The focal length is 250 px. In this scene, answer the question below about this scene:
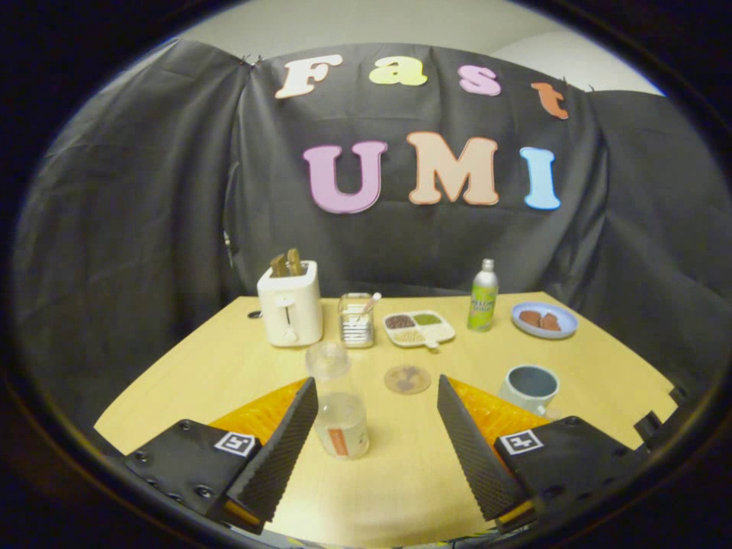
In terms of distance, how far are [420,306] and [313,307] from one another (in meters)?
0.342

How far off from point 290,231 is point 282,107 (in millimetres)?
599

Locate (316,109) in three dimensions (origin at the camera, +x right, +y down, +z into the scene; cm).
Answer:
(-20.4, -71.7, 73.2)

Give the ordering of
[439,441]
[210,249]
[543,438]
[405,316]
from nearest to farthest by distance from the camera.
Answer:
[543,438]
[439,441]
[405,316]
[210,249]

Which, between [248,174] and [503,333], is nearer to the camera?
[503,333]

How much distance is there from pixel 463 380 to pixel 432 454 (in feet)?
0.624

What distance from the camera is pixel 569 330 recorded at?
17.63 inches

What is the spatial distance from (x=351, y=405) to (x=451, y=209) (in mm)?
785

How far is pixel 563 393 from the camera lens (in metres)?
0.281

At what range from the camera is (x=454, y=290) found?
2.910ft

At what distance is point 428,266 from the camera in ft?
2.854

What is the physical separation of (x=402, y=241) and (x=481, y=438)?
0.816 m

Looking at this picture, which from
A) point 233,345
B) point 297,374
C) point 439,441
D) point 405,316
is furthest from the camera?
point 405,316

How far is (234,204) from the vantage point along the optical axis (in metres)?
0.841

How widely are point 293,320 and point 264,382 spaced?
157mm

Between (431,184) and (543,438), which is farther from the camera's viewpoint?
(431,184)

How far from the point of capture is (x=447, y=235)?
2.731 feet

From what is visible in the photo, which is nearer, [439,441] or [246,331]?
[439,441]

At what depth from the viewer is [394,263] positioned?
88.0cm

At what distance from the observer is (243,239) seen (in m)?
0.881

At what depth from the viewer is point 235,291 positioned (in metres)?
0.903

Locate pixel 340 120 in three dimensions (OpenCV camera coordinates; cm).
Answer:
(-10.6, -64.3, 74.0)

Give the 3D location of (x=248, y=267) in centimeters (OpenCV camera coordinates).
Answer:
(-46.6, -3.6, 91.1)
